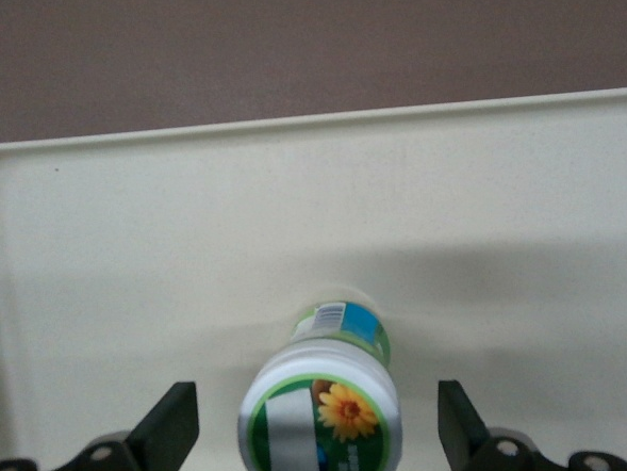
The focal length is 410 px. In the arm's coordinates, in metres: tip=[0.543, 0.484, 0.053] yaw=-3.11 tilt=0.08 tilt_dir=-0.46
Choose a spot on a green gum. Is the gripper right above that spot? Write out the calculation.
Green gum: at (320, 420)
Going straight down, the gripper lands at: (319, 384)
Offset right in the picture: about 0.003 m
Offset up in the picture: about -0.002 m
Picture right, in the arm's axes = (cos(yaw), sin(yaw)) = (cos(-3.11), sin(-3.11)) = (-1.000, -0.032)
Picture up, in the arm's axes = (-sin(yaw), cos(yaw)) = (0.032, -1.000)
Move = offset right * picture right + offset up * picture up = 0.003 * (-1.000, -0.032) + (-0.002) * (0.032, -1.000) = (-0.003, 0.002) m
Goal = tip + move = (0.543, 0.484) + (-0.003, 0.002) = (0.540, 0.486) m
Length of the move = sqrt((-0.003)^2 + 0.002^2) = 0.004 m
Lined up (within 0.02 m)? 0.004 < 0.02, so yes
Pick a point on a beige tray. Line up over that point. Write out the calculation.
Beige tray: at (318, 199)
Going straight down, the gripper lands at: (319, 384)
Offset right in the picture: about -0.007 m
Offset up in the picture: about 0.070 m
Picture right, in the arm's axes = (cos(yaw), sin(yaw)) = (cos(-3.11), sin(-3.11)) = (-1.000, -0.032)
Picture up, in the arm's axes = (-sin(yaw), cos(yaw)) = (0.032, -1.000)
Move = offset right * picture right + offset up * picture up = -0.007 * (-1.000, -0.032) + 0.070 * (0.032, -1.000) = (0.009, -0.070) m
Goal = tip + move = (0.543, 0.484) + (0.009, -0.070) = (0.552, 0.414) m
Length of the move = sqrt(0.009^2 + (-0.070)^2) = 0.071 m
Lined up to begin with (within 0.02 m)? 0.071 >= 0.02, so no
